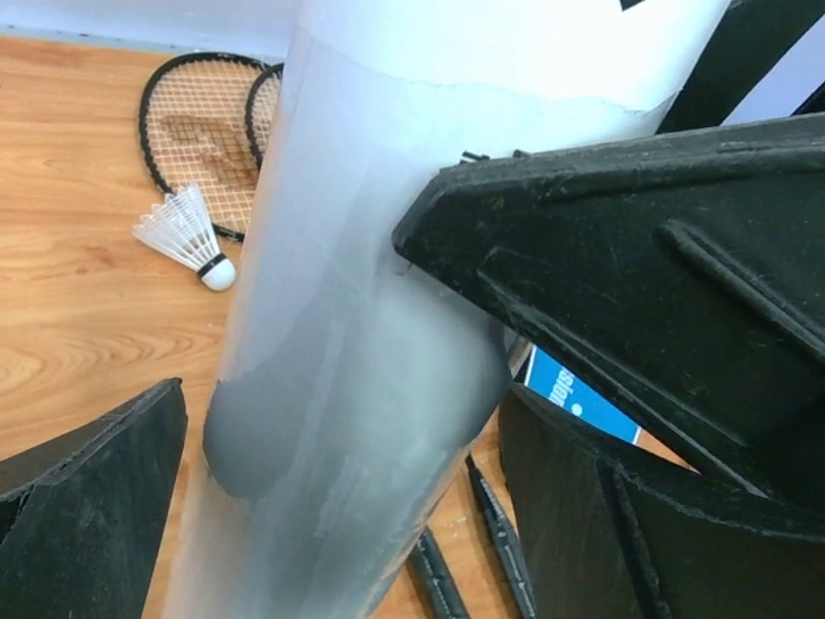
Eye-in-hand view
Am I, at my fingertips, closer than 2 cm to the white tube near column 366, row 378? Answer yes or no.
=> No
